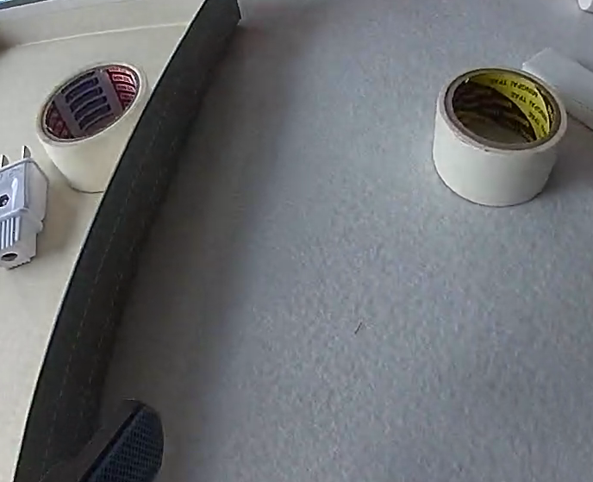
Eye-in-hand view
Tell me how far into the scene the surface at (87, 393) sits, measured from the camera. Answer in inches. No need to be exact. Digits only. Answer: 6
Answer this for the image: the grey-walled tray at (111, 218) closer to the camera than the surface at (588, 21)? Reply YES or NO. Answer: YES.
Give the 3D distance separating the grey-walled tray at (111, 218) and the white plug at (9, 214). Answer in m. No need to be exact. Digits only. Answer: 0.06
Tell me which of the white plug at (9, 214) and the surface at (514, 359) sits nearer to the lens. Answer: surface at (514, 359)
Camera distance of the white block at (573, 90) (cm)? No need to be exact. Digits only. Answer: 20
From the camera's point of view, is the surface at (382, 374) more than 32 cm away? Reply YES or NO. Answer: NO.
